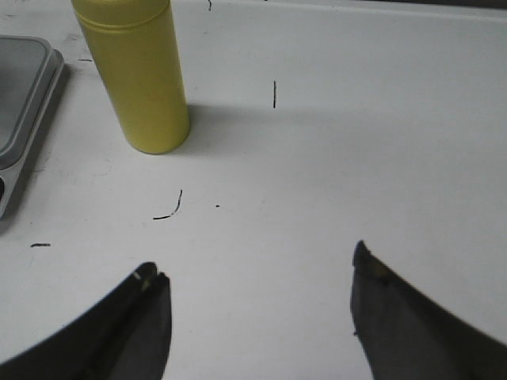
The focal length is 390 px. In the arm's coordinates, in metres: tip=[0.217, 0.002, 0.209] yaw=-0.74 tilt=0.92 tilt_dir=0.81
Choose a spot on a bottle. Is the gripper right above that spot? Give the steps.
Bottle: at (136, 66)
Spot straight below the gripper: (256, 369)
Gap right in the picture ≈ -0.080 m
Gap up in the picture ≈ 0.179 m
Picture right, in the arm's axes = (cos(yaw), sin(yaw)) = (cos(-0.74), sin(-0.74)) = (0.738, -0.674)
Picture up, in the arm's axes = (-sin(yaw), cos(yaw)) = (0.674, 0.738)
Move = gap right × picture right + gap up × picture up = -0.080 × (0.738, -0.674) + 0.179 × (0.674, 0.738) = (0.062, 0.186) m
Target = tip + move = (0.217, 0.002) + (0.062, 0.186) = (0.279, 0.188) m
Distance to move = √(0.062² + 0.186²) = 0.196 m
Lined up (within 0.02 m)? 0.196 ≥ 0.02, so no
